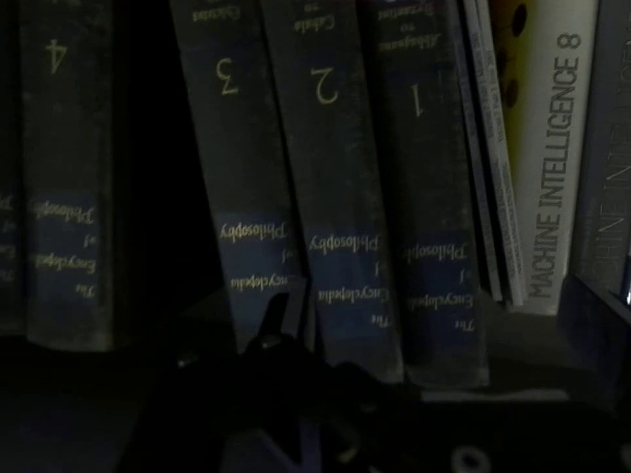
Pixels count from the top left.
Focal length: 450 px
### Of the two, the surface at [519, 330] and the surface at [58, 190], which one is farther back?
surface at [519, 330]

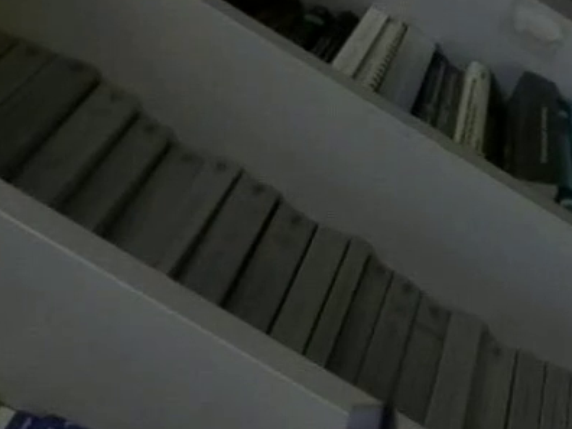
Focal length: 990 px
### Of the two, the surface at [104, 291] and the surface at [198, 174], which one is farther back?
surface at [198, 174]

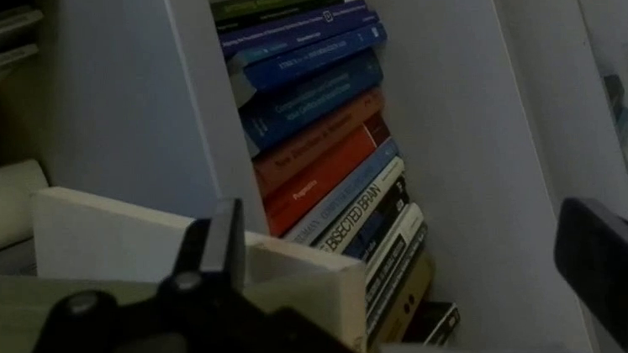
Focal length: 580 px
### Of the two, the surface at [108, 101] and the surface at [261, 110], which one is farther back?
surface at [261, 110]

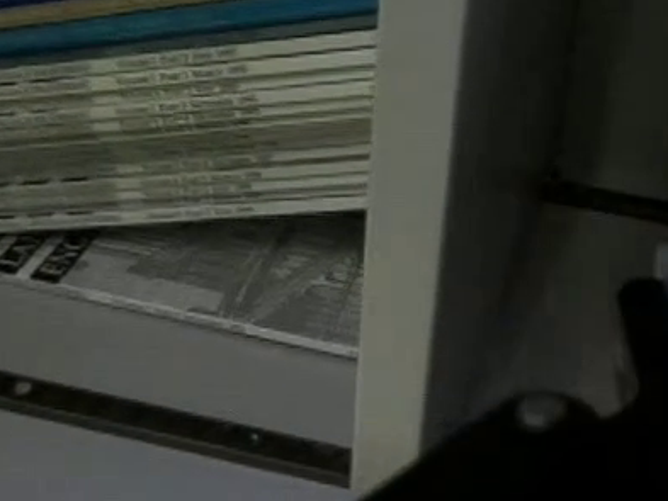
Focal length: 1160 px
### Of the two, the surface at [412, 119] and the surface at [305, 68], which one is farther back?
surface at [305, 68]

